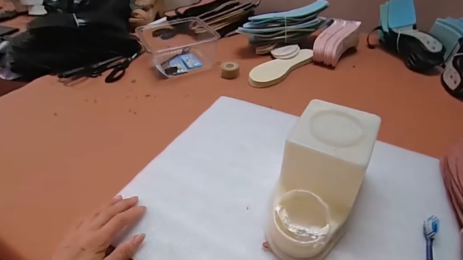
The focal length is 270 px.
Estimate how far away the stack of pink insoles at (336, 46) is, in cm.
78.4
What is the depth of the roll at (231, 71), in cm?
72.7
